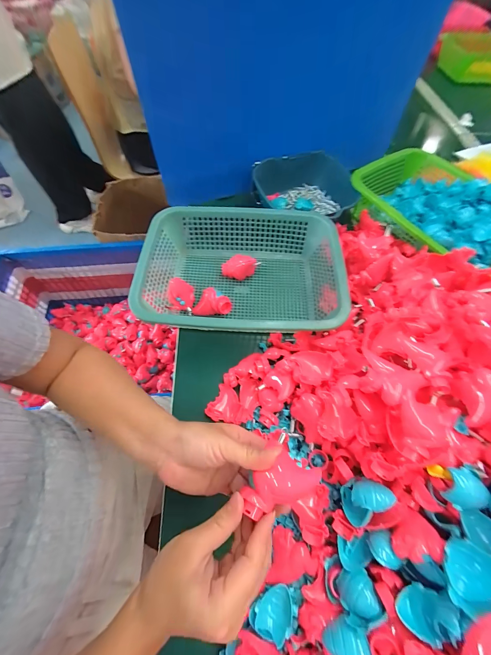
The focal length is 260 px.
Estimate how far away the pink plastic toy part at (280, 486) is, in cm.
24.2
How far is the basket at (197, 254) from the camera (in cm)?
49.1
